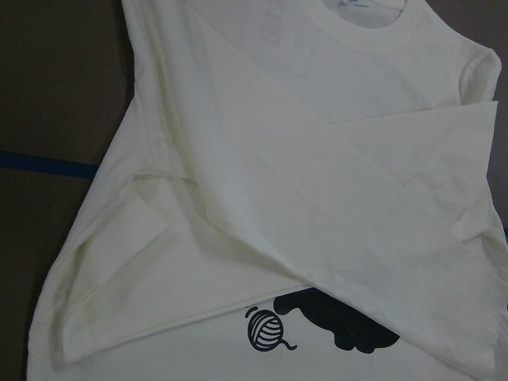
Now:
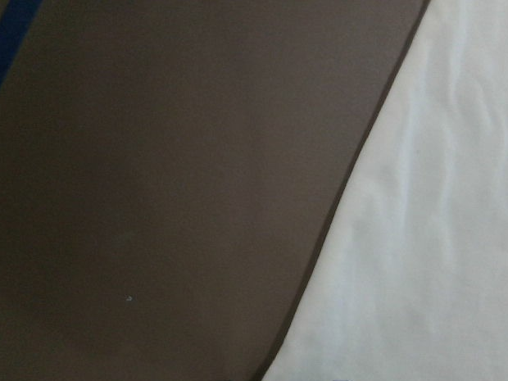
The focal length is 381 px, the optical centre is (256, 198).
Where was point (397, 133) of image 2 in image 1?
out of view
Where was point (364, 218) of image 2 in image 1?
out of view
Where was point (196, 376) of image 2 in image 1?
out of view
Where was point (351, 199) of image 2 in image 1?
out of view
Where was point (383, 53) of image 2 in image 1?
out of view
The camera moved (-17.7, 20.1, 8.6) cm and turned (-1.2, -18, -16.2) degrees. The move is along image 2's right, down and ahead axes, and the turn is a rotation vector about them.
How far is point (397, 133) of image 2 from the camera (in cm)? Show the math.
Match in image 1: out of view, so can't triangulate
Estimated depth ≈ 16.6 cm
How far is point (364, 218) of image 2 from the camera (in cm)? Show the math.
Match in image 1: out of view, so can't triangulate
Estimated depth ≈ 16.3 cm
